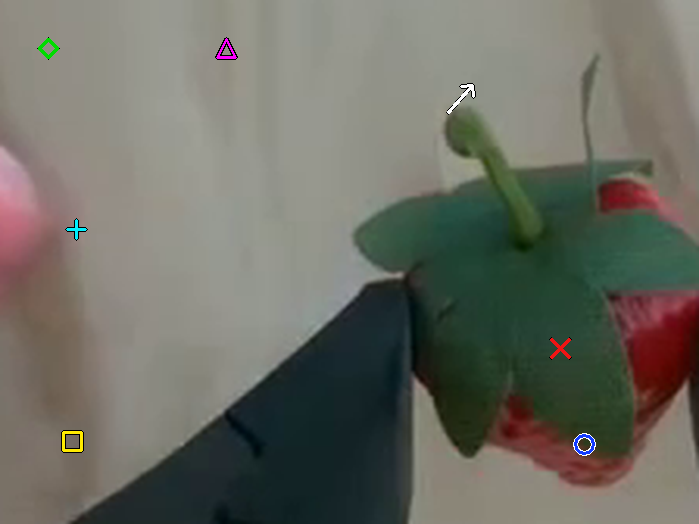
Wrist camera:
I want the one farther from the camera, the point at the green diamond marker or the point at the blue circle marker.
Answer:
For the point at the green diamond marker versus the point at the blue circle marker, the deeper object is the point at the green diamond marker.
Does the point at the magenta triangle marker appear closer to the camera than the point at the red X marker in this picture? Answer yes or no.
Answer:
no
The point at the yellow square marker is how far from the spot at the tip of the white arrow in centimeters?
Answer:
The estimated distance from the point at the yellow square marker to the spot at the tip of the white arrow is 8.8 centimeters.
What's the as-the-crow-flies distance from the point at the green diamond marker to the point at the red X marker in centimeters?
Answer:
The direct distance between the point at the green diamond marker and the point at the red X marker works out to 12.2 centimeters.
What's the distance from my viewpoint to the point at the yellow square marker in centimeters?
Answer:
In camera coordinates, the point at the yellow square marker has a depth of 17.8 centimeters.
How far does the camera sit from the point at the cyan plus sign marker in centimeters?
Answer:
From the look of it, the point at the cyan plus sign marker is 17.9 centimeters from the camera.
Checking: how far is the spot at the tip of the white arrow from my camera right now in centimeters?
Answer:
The spot at the tip of the white arrow is at a depth of 17.0 centimeters.
